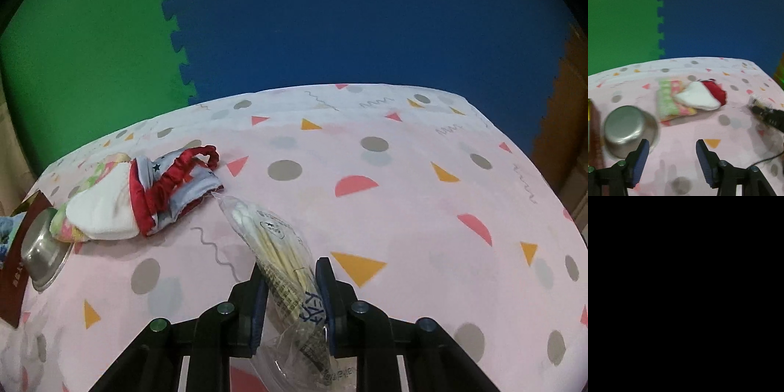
Prompt: Compute the norm of the vector from the surface at x=635, y=145 to the upturned steel bowl at x=627, y=129. Reply in plain English.
Response: About 32 millimetres.

Prompt: How much more distant from the viewpoint is the surface at x=609, y=97 than the upturned steel bowl at x=627, y=129? Reply in plain English.
Response: Approximately 107 millimetres.

Prompt: What's the as-the-crow-flies distance from the surface at x=630, y=30 to the surface at x=609, y=97? Reply in plain English.
Response: I get 286 millimetres.

Prompt: Can you tell me which is farther away, the surface at x=704, y=130 or the surface at x=703, y=18? Reply in plain English.
Response: Farther: the surface at x=703, y=18

Prompt: When you look at this photo, can you tell me which of the two, the surface at x=630, y=30 or the surface at x=635, y=145, is positioned farther away from the camera that took it? Reply in plain English.
Response: My answer is the surface at x=630, y=30.

